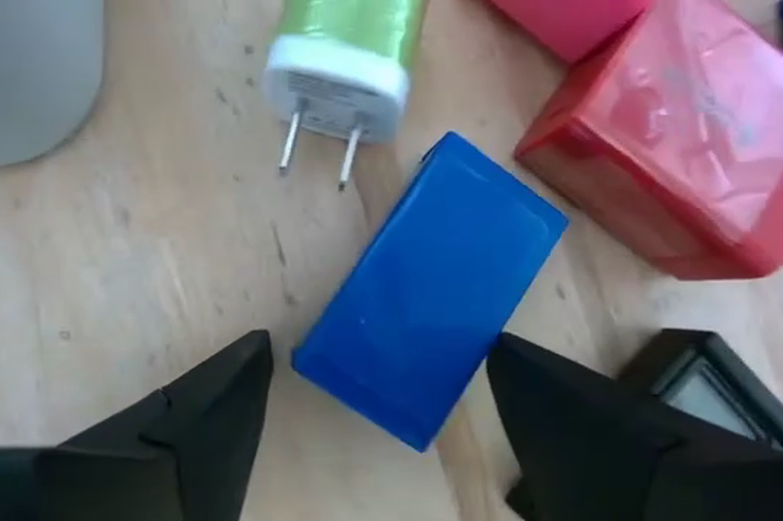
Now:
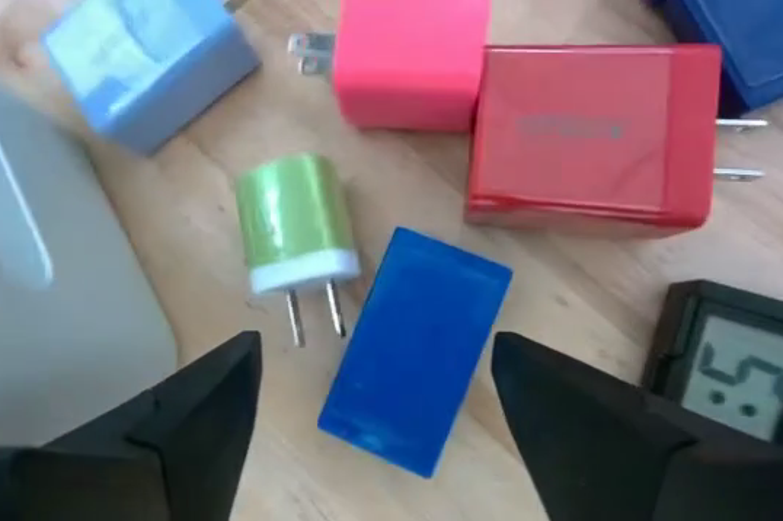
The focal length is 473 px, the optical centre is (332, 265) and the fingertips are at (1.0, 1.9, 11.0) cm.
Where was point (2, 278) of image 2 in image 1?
out of view
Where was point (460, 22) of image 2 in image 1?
out of view
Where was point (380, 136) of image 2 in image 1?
[476, 14]
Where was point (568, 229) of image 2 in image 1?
[618, 219]
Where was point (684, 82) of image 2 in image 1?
out of view
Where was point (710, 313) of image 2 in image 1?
[699, 371]
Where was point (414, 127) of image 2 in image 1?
[526, 25]
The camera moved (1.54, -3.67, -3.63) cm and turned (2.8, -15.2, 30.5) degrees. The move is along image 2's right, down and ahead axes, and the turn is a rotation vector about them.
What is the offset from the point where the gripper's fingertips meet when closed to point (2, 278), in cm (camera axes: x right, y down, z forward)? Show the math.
Match in image 1: out of view, so can't triangulate
Estimated depth: about 9.6 cm
Right of the camera = (x - centre x) * depth / focal length = (2 - 332) * 9.6 / 473 = -6.7 cm
Down from the camera = (y - centre y) * depth / focal length = (278 - 265) * 9.6 / 473 = 0.3 cm
Offset = (right, down, depth) - fingertips = (-6.7, 0.3, 9.6) - (1.0, 1.9, 11.0) = (-7.7, -1.6, -1.4) cm
Between the fingers? no
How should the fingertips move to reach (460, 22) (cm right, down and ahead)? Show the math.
Match in image 1: out of view, so can't triangulate
Estimated depth: about 11.6 cm
Right of the camera = (x - centre x) * depth / focal length = (460 - 332) * 11.6 / 473 = 3.1 cm
Down from the camera = (y - centre y) * depth / focal length = (22 - 265) * 11.6 / 473 = -6.0 cm
Offset = (right, down, depth) - fingertips = (3.1, -6.0, 11.6) - (1.0, 1.9, 11.0) = (2.1, -7.9, 0.6) cm
Between the fingers? no
